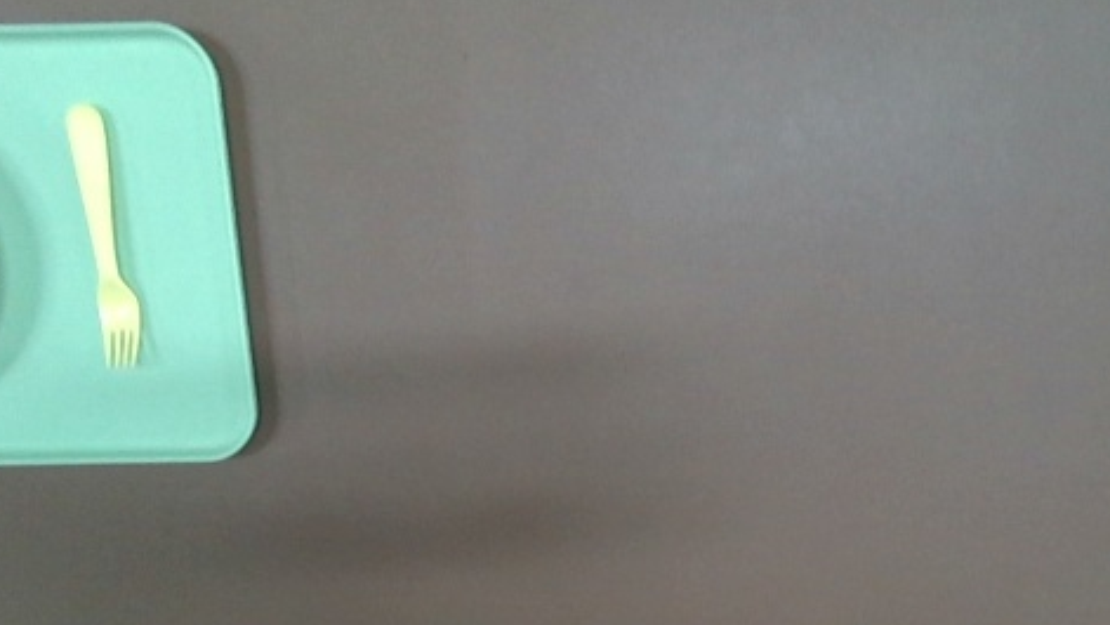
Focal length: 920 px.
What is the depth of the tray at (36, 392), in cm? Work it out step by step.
Actual span ~ 26.9 cm
Edge pixels: (67, 27), (74, 461)
Span in the image = sqrt((74 - 67)**2 + (461 - 27)**2) = 434 px
Depth = focal length * actual span / span in the image = 920 * 26.9 / 434 = 57.0 cm
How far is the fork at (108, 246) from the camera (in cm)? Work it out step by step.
Actual span ~ 15.9 cm
Edge pixels: (85, 105), (128, 366)
Span in the image = sqrt((128 - 85)**2 + (366 - 105)**2) = 265 px
Depth = focal length * actual span / span in the image = 920 * 15.9 / 265 = 55.2 cm
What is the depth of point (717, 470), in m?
0.601
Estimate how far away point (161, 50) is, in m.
0.537
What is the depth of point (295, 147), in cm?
55.3
